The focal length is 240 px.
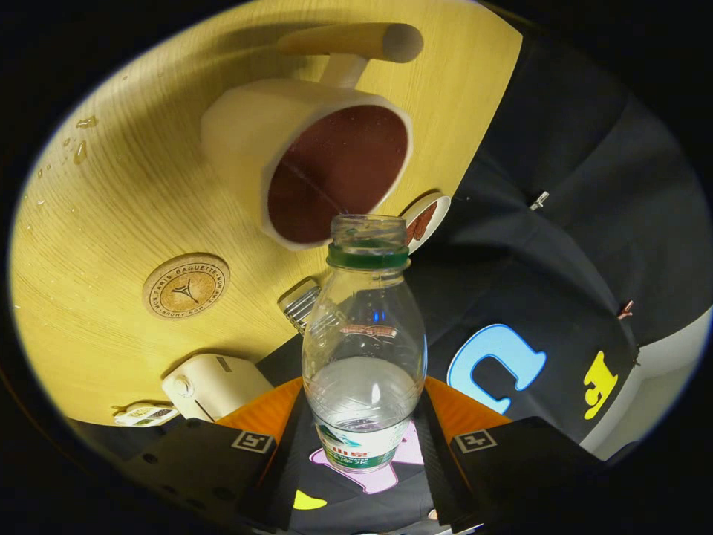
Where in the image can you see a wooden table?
(107, 223)

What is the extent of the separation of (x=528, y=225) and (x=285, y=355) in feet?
3.22

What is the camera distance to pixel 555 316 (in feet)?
2.06

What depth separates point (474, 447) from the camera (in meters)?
0.05

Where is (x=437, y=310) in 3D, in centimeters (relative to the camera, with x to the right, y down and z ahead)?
(22.7, 13.8, 64.4)

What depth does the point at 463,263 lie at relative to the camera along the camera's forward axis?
72.1cm

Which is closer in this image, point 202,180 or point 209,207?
point 202,180

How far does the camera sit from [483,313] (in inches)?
25.24

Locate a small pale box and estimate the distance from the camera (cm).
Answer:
(215, 385), 24.6 cm

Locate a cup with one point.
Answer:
(300, 159)

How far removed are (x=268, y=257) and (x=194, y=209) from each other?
0.442 feet

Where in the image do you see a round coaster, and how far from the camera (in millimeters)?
(185, 286), 200 millimeters

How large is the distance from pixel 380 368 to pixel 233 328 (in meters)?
0.32

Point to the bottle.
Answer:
(363,357)

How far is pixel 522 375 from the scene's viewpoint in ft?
1.78

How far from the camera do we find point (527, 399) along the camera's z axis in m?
0.51

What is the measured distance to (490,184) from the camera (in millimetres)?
794

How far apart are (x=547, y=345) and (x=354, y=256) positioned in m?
0.85

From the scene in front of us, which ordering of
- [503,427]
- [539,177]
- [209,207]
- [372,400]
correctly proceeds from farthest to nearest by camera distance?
1. [539,177]
2. [209,207]
3. [372,400]
4. [503,427]

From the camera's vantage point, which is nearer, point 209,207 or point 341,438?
point 341,438

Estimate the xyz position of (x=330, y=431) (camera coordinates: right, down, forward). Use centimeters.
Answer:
(-1.4, 9.5, 9.6)

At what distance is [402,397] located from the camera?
0.09m
